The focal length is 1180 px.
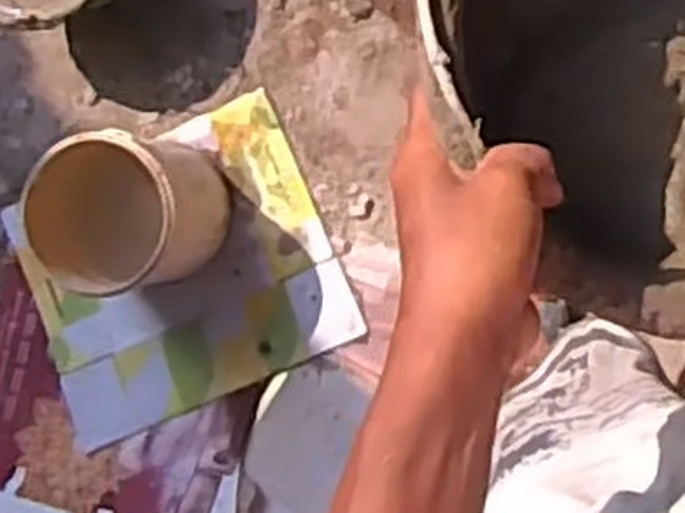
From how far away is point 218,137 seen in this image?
4.727ft

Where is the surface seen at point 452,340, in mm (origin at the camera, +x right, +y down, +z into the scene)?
(41, 31, 441)

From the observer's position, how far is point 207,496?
1416mm

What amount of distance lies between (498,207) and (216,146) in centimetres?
102.9

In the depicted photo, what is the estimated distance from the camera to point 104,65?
4.878 feet

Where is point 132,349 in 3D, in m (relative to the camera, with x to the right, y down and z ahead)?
(-0.255, 0.110, 1.478)

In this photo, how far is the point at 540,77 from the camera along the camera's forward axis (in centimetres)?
60.9

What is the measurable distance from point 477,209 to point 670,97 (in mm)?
205

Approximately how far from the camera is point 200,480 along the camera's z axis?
1.420 m

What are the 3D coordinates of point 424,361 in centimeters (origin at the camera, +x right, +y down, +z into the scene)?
(3.1, 3.8, 44.2)

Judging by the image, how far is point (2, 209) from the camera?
4.894 ft

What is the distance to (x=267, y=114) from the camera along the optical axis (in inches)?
56.58

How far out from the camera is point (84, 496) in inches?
56.90

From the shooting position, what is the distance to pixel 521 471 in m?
0.712
